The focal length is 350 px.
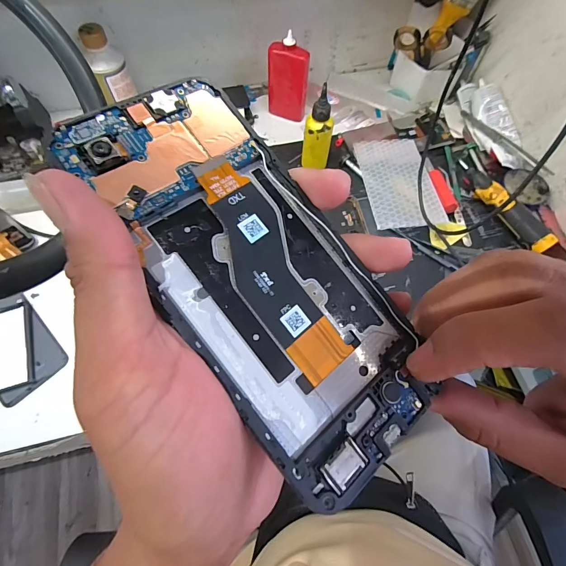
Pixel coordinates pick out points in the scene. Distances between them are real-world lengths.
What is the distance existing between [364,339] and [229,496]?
71mm

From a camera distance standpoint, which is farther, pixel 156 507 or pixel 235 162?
pixel 235 162

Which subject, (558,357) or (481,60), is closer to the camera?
(558,357)

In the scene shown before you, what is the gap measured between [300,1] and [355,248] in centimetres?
51.0

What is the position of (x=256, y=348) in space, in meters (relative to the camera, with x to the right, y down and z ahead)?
(-0.009, 0.023, 0.122)

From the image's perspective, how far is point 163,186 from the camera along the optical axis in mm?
127

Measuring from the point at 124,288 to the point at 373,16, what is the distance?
0.61 metres

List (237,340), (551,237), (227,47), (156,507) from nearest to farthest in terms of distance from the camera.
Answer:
1. (156,507)
2. (237,340)
3. (551,237)
4. (227,47)

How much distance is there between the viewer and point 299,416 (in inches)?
4.70

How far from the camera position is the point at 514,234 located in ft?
1.47

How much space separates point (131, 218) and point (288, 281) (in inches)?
2.35

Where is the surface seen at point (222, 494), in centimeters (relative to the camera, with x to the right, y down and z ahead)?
(-1.8, 6.3, 10.3)

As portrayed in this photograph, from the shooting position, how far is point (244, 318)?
0.12m

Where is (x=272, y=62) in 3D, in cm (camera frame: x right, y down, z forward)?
(-1.4, -30.3, 47.6)

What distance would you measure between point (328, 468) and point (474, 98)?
0.59 meters

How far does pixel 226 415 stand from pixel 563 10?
0.58m

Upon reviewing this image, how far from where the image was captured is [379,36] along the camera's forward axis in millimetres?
551

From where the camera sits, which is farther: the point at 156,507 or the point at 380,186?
the point at 380,186

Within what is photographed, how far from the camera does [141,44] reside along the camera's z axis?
19.10 inches

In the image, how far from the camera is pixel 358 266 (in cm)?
14.1

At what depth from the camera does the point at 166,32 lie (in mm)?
480

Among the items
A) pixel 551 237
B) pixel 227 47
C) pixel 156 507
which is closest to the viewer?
pixel 156 507

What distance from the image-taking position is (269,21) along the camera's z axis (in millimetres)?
496
